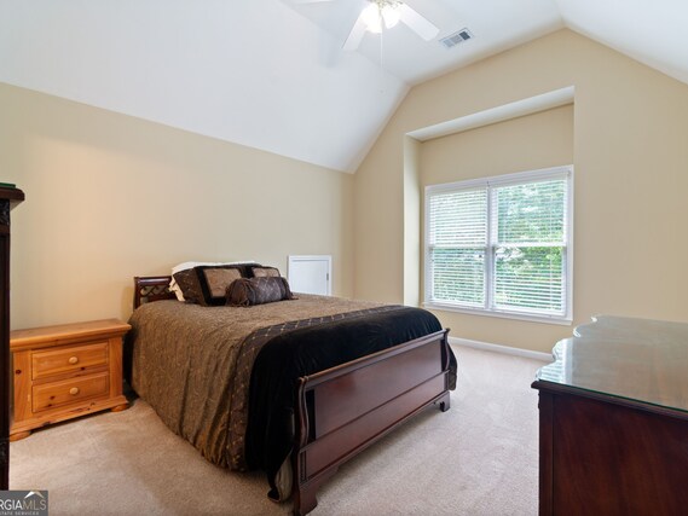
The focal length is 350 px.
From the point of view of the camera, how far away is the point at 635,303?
3.05 metres

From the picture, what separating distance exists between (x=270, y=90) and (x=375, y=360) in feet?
10.2

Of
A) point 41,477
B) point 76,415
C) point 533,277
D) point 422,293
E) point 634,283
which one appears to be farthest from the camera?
point 422,293

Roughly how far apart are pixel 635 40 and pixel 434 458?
3.53m

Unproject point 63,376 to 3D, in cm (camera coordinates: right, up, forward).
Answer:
(-197, -84, 254)

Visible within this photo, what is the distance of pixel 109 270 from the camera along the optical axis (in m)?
3.19

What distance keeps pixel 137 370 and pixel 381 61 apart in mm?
4001

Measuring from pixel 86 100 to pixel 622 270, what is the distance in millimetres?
4969

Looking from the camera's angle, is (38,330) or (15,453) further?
(38,330)

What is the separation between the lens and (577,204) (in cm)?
336

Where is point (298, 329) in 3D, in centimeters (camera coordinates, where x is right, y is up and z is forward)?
(-25, -40, 195)

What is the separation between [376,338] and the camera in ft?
6.89

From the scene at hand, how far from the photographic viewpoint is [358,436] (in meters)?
1.94

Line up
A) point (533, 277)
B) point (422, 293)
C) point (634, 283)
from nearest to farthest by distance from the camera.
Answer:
point (634, 283), point (533, 277), point (422, 293)

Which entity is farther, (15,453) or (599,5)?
(599,5)

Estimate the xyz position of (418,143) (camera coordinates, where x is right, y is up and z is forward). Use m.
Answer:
(1.09, 1.67, 5.00)

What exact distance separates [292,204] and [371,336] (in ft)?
9.67

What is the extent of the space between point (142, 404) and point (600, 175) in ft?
14.8

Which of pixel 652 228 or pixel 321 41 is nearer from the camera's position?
pixel 652 228

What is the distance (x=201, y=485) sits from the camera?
72.3 inches

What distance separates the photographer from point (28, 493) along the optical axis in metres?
1.09

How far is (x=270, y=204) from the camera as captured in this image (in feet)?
14.5

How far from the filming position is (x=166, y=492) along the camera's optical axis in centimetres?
178
